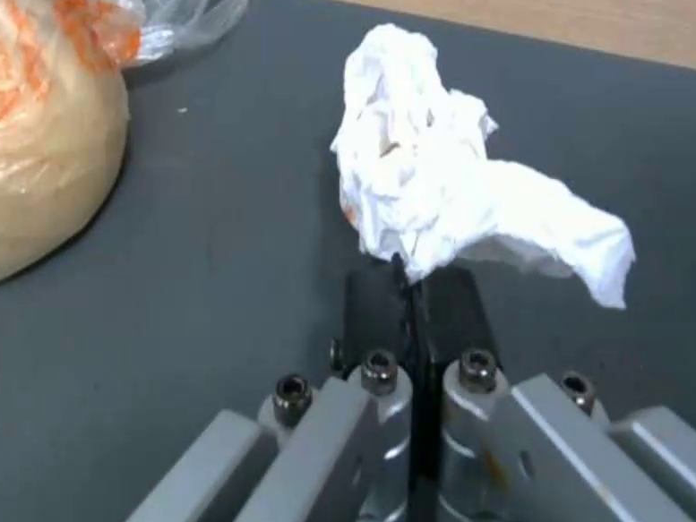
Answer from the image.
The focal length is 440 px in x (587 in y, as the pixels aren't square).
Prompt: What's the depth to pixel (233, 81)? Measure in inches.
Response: 7.1 inches, roughly.

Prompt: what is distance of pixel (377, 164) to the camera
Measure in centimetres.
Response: I'd estimate 12.9 centimetres.

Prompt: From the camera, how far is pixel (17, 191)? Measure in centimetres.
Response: Roughly 11.4 centimetres.

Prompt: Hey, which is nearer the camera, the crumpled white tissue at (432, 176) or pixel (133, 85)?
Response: The crumpled white tissue at (432, 176) is closer.

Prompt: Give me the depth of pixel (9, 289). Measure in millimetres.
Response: It's roughly 123 millimetres from the lens.

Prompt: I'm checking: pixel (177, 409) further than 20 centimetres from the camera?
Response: No

